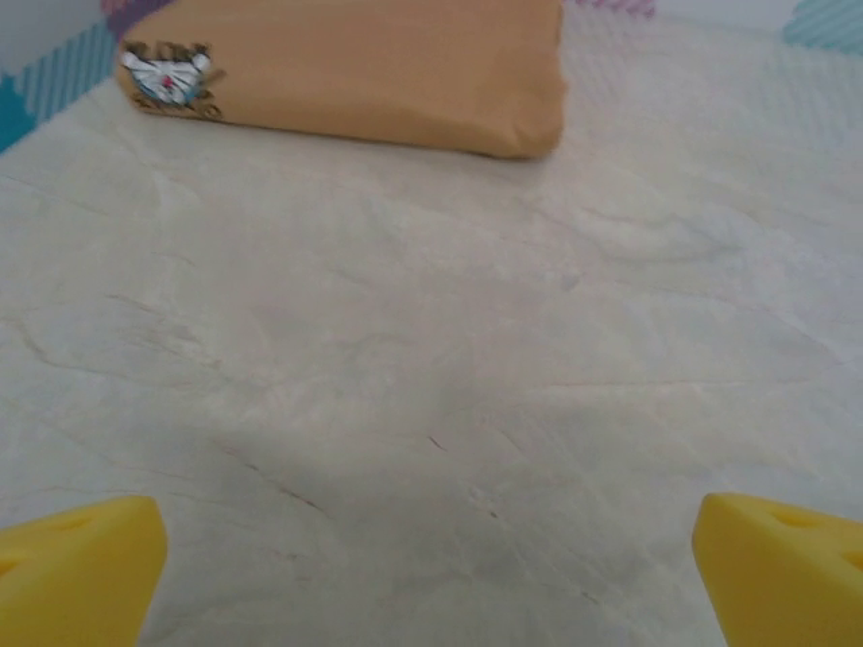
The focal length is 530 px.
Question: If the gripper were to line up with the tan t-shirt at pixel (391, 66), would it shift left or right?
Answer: Left, as far as I can tell.

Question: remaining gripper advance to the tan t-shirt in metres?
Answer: Roughly 0.206 m.

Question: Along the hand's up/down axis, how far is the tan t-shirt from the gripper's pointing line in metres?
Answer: About 0.073 m up.

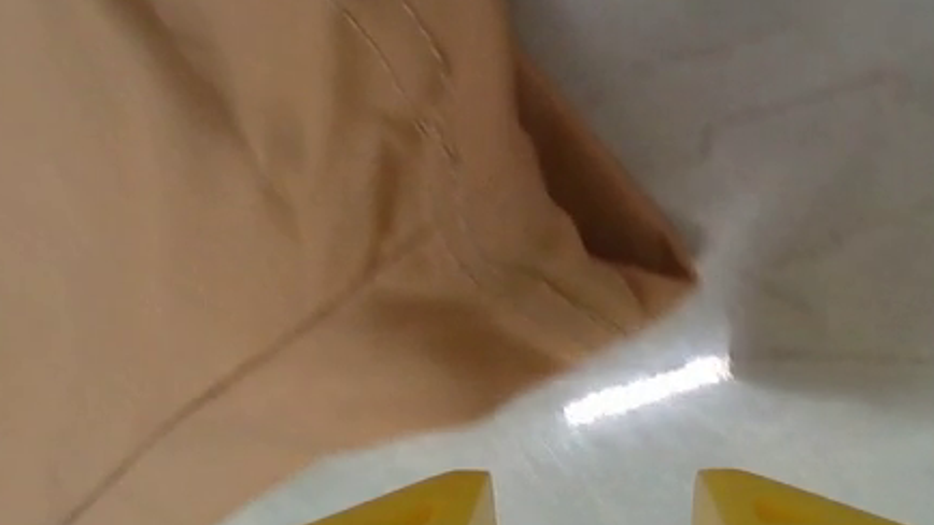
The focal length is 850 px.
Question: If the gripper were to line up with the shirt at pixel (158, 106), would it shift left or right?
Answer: Left, as far as I can tell.

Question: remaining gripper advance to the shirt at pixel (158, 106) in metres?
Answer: Roughly 0.033 m.

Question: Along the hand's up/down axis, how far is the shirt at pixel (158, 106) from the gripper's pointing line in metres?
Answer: About 0.035 m up.

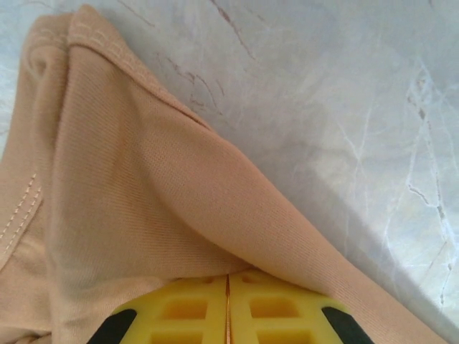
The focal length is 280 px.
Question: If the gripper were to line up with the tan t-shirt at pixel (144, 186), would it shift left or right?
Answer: Left, as far as I can tell.

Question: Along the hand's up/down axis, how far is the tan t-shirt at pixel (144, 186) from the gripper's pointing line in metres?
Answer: About 0.035 m up.

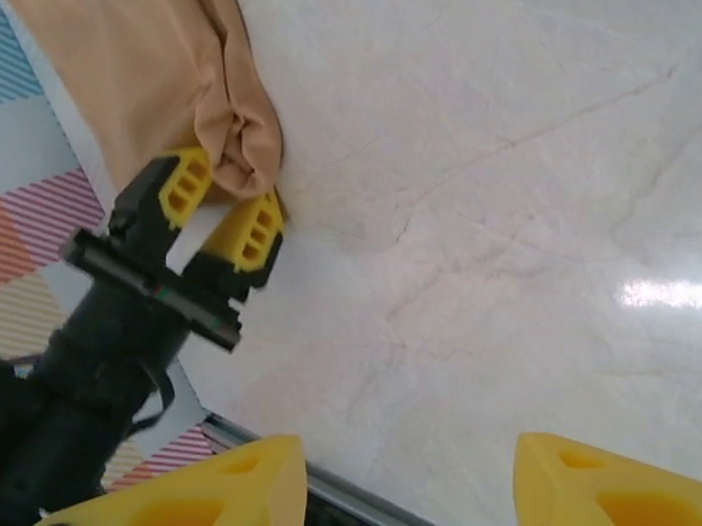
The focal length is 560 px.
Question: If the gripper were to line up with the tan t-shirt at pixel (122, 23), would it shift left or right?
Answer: Left, as far as I can tell.

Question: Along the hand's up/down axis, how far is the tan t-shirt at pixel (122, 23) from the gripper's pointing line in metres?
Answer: About 0.051 m up.

